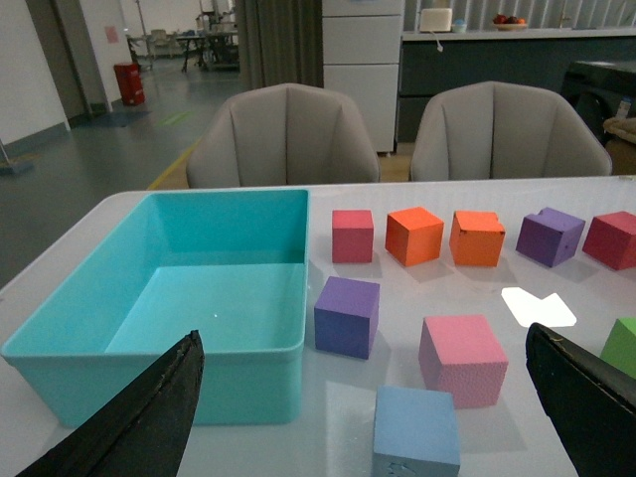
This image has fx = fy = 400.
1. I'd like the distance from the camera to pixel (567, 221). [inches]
21.9 in.
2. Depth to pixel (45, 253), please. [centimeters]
64.0 cm.
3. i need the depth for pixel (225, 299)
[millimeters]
523 mm.
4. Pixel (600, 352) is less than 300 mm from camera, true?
No.
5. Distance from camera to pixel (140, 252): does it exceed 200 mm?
Yes.
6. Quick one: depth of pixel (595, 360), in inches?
3.3 in.
